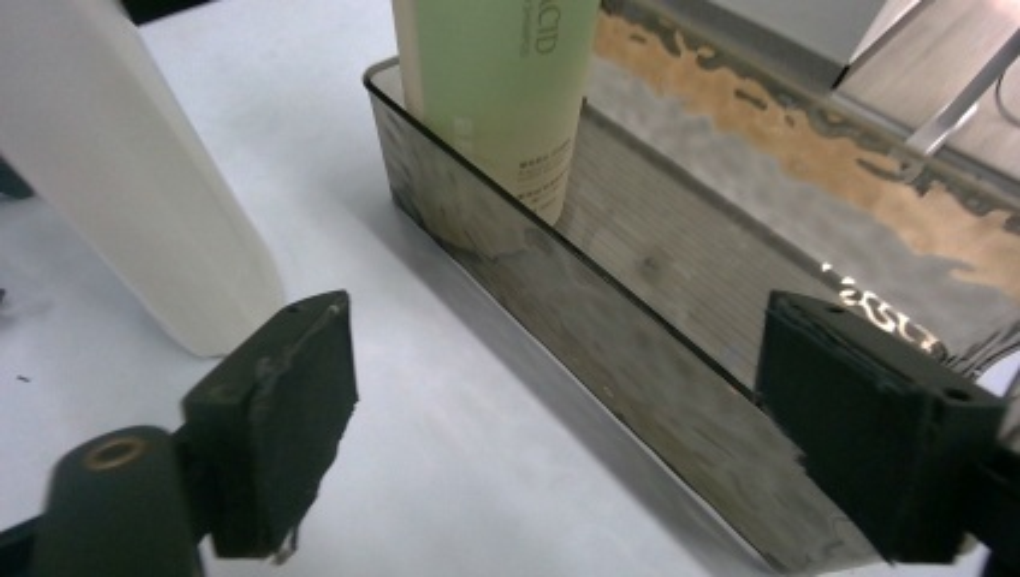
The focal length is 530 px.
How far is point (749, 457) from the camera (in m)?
0.165
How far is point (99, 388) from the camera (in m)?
0.224
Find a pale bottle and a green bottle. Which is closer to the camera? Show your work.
Pale bottle: pixel (131, 181), depth: about 15.9 cm
Green bottle: pixel (506, 82), depth: about 18.4 cm
Compare the depths: 15.9 < 18.4
Answer: pale bottle
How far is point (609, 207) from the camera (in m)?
0.293
